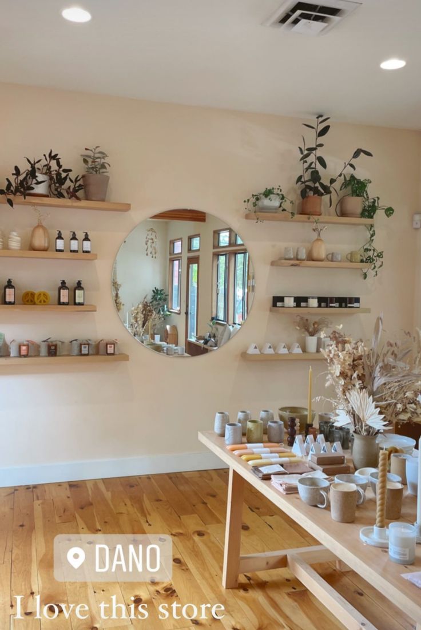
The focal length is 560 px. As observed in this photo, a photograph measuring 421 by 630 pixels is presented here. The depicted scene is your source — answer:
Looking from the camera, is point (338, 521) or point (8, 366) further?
point (8, 366)

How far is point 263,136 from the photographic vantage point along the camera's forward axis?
422cm

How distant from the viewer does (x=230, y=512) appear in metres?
2.51

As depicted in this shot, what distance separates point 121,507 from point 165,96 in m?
2.75

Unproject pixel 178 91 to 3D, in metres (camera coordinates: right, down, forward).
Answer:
(-0.21, -1.50, 3.75)

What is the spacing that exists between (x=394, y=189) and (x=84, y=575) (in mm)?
3654

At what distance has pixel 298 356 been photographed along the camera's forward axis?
4.22 metres

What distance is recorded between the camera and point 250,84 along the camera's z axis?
3602 millimetres

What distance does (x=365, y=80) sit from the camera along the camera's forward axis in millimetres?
3479

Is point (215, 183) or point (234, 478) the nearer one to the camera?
point (234, 478)

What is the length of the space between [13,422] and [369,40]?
3.18 m

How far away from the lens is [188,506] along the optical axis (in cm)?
351

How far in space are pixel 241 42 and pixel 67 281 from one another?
6.16 ft

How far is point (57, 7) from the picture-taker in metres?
2.62

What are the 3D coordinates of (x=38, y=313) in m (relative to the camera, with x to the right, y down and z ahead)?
(-1.16, -0.01, 3.77)

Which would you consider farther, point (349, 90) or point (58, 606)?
point (349, 90)

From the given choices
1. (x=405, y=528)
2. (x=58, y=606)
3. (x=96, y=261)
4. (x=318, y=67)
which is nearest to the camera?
(x=405, y=528)

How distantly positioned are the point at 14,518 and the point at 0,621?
3.45 feet

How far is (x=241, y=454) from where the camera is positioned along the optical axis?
2287 millimetres

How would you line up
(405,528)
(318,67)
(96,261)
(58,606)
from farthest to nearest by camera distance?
(96,261), (318,67), (58,606), (405,528)

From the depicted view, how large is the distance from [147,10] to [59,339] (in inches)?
84.1

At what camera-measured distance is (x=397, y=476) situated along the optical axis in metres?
1.97

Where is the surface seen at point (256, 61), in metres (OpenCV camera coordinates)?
(0.27, -1.47, 3.23)
